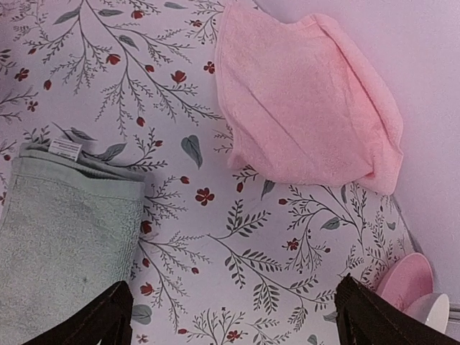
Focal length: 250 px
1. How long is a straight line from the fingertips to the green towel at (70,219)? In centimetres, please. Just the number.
16.2
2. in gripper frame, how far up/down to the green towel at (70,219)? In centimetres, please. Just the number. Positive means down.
2.6
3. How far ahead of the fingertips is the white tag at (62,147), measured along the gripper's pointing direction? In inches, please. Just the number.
4.5
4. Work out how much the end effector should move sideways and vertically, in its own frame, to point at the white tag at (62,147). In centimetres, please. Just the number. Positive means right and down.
-15.3, -2.8
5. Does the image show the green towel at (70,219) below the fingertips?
no
